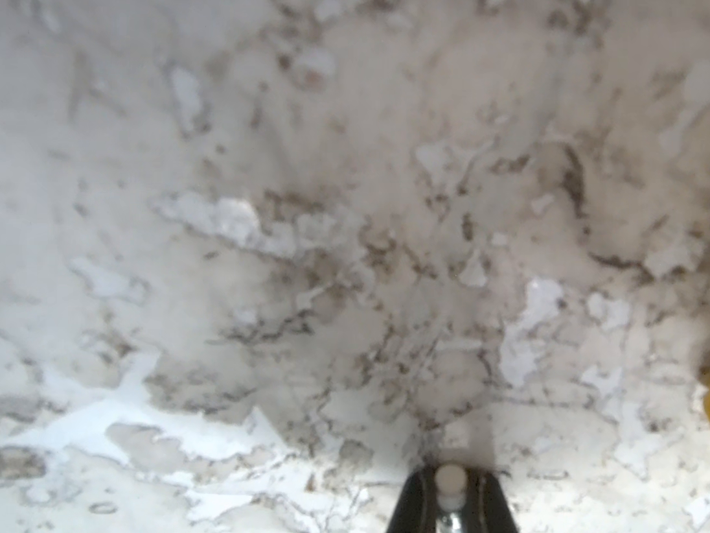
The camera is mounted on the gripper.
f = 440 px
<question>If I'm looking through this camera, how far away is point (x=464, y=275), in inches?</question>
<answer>2.5 inches</answer>
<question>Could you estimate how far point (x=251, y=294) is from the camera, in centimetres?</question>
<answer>7.0 centimetres</answer>
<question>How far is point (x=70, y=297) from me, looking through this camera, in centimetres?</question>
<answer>7.4 centimetres</answer>
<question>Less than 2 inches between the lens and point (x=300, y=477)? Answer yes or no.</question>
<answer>no</answer>
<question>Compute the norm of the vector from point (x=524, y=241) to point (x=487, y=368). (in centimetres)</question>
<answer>2.5 centimetres</answer>
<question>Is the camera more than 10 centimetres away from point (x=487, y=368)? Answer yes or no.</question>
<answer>no</answer>
